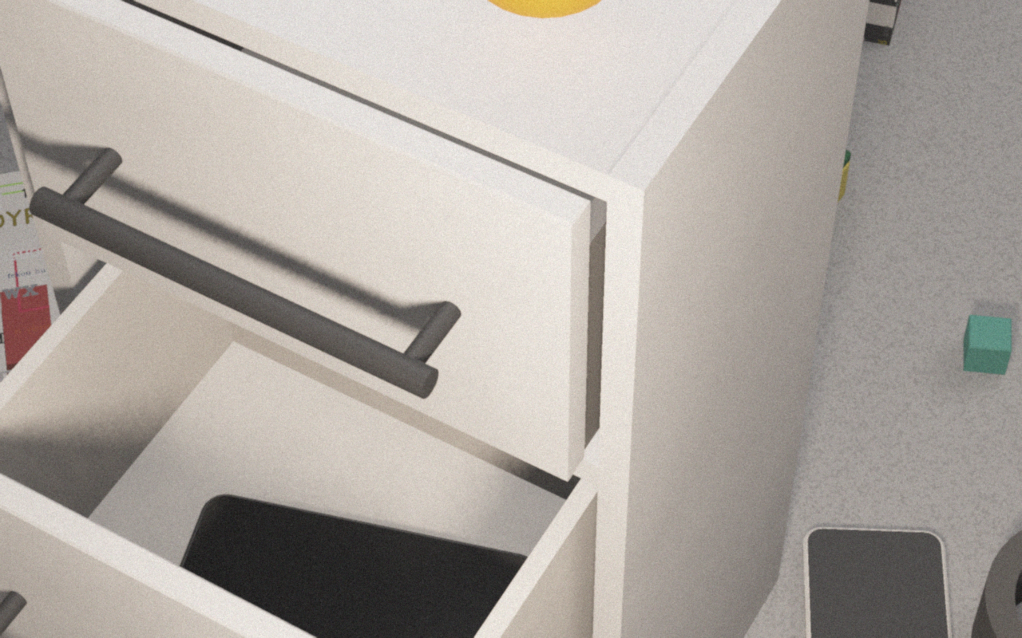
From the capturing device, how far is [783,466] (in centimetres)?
103.5

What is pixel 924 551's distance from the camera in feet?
3.752

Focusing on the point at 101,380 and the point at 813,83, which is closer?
the point at 813,83

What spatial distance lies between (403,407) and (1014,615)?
1.046ft

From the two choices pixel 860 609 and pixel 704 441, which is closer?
pixel 704 441

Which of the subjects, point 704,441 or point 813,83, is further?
point 704,441

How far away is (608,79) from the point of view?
0.697 m

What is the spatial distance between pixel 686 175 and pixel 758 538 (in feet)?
1.267

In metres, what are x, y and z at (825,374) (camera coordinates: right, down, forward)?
(0.172, 0.030, 1.223)

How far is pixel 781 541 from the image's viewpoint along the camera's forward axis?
110.8 cm

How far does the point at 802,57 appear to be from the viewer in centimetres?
76.9

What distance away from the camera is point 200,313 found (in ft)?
3.230

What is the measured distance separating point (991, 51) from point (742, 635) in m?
0.449

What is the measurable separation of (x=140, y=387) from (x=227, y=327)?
0.214 feet

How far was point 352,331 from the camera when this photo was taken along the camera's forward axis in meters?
0.739

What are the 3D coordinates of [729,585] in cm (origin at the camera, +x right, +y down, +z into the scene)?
(10.1, 12.3, 103.5)

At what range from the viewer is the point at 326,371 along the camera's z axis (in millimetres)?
1001
